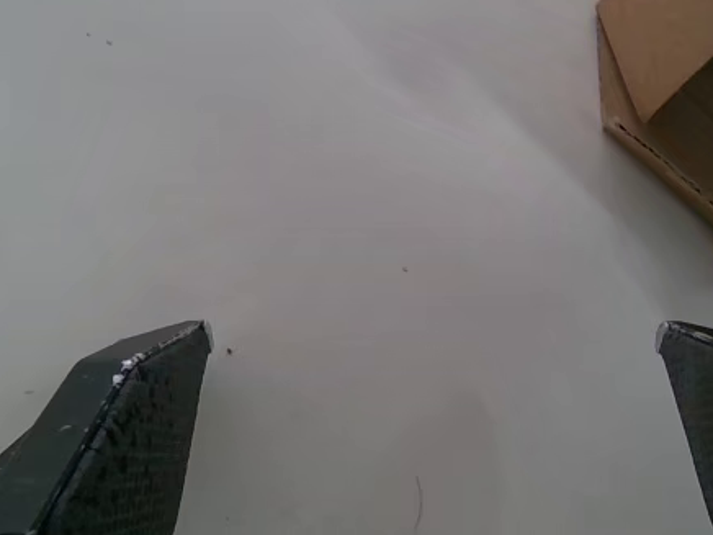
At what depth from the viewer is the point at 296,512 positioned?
0.330 feet

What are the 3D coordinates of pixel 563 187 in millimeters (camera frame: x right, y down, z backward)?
(53, -21, -165)

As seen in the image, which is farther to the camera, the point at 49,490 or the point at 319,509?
the point at 319,509

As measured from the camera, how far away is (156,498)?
0.077m

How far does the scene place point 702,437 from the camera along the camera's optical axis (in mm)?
88

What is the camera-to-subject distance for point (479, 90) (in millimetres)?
170

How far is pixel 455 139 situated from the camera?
158 millimetres

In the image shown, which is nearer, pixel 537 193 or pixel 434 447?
pixel 434 447

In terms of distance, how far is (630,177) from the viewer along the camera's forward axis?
17.6 cm

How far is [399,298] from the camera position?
12.7 cm

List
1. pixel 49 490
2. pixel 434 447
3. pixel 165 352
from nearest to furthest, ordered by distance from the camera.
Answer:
pixel 49 490
pixel 165 352
pixel 434 447

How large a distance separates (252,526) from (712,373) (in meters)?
0.069

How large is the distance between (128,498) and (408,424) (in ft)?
0.188

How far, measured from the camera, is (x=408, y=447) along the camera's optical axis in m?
0.114

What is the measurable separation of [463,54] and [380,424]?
4.20 inches

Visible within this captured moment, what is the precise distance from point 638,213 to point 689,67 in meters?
0.038

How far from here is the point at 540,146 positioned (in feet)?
0.554

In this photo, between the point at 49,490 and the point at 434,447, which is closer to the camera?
the point at 49,490

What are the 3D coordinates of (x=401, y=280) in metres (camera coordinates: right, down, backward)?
(0.009, 0.003, -0.130)

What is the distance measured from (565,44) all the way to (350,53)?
0.246ft

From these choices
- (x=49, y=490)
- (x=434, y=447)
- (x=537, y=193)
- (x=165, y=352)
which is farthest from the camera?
(x=537, y=193)

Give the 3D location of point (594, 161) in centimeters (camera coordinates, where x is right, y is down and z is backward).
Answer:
(6.5, -2.9, -17.4)
